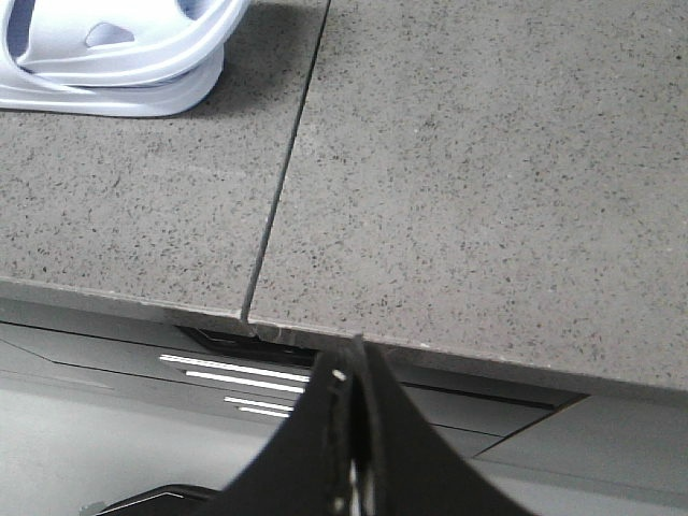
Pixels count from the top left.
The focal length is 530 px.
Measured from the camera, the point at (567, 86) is 342 mm away.
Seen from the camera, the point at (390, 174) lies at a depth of 323 mm.
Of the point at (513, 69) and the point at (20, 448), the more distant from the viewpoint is the point at (20, 448).
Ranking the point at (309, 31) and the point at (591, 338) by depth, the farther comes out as the point at (309, 31).
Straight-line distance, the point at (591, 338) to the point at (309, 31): 272 mm.
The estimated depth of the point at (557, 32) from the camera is 363 mm.
